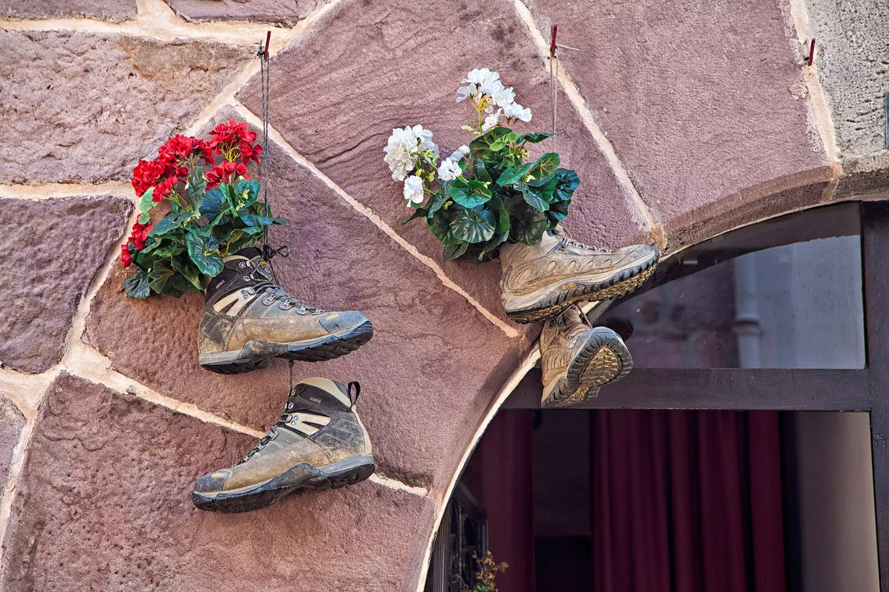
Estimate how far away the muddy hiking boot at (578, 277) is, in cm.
465.8
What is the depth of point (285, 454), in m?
4.62
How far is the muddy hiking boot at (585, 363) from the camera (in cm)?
467.4
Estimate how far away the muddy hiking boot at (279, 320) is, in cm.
462.0
